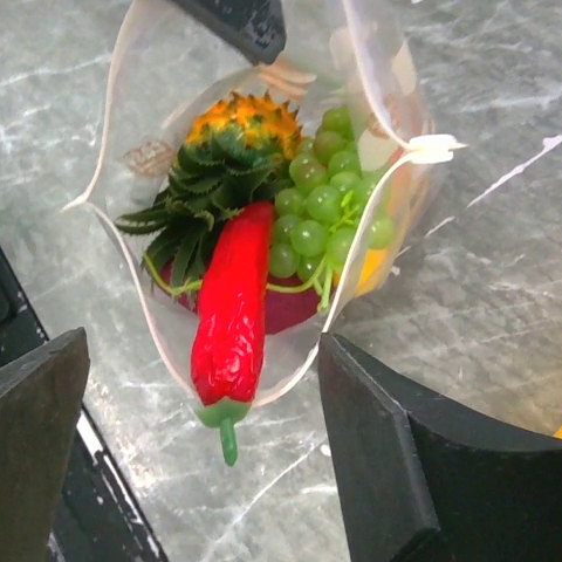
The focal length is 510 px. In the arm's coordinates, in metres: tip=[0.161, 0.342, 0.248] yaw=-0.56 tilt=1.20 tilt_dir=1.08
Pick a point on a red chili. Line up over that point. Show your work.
Red chili: at (226, 354)
Where the gripper would land: (229, 366)
Gap right in the picture ~ -0.002 m
Gap up in the picture ~ 0.005 m
Picture right, in the arm's axes = (cos(yaw), sin(yaw)) = (cos(-0.56), sin(-0.56)) = (0.847, -0.531)
Picture up, in the arm's axes = (-sin(yaw), cos(yaw)) = (0.531, 0.847)
Move = gap right * picture right + gap up * picture up = -0.002 * (0.847, -0.531) + 0.005 * (0.531, 0.847) = (0.001, 0.005) m
Target = tip + move = (0.161, 0.342) + (0.001, 0.005) = (0.162, 0.347) m
Distance to move = sqrt(0.001**2 + 0.005**2) = 0.005 m
Lined up before the move (within 0.02 m)? 0.005 < 0.02, so yes
